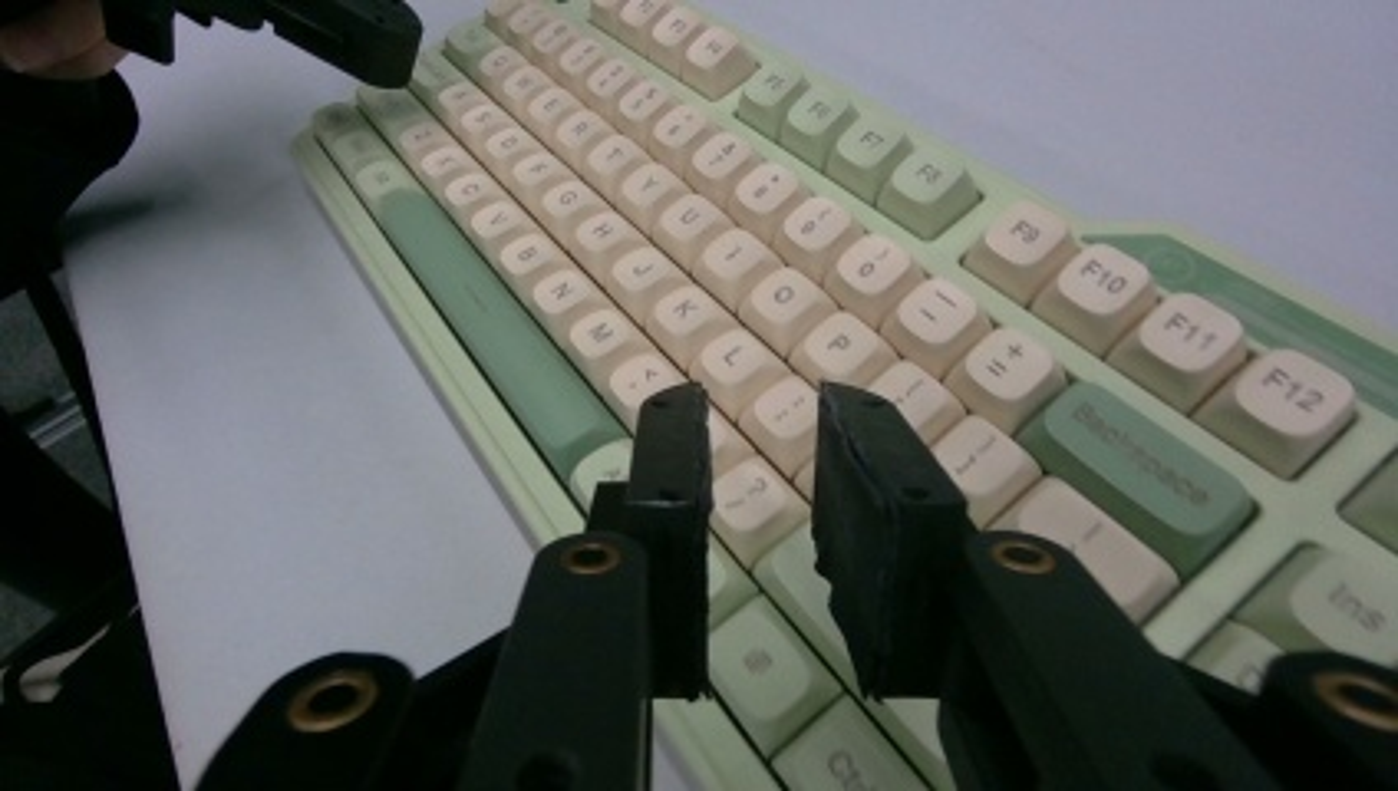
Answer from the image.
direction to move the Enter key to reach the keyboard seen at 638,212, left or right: left
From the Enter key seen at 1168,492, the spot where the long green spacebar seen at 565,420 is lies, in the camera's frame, 11.1 cm left, 1.1 cm up and 4.1 cm forward.
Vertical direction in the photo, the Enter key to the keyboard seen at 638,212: up.
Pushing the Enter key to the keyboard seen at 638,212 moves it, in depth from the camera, farther
